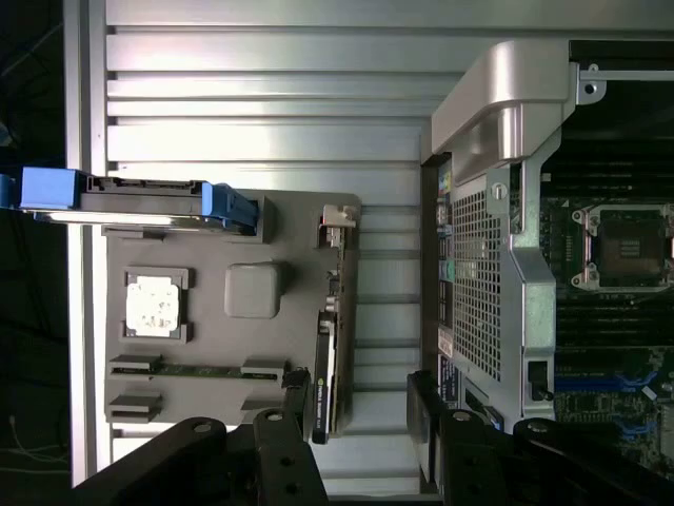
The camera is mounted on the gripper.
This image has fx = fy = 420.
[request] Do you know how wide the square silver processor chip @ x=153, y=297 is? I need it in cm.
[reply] 4.4 centimeters.
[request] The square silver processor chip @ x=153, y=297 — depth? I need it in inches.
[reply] 13.6 inches.
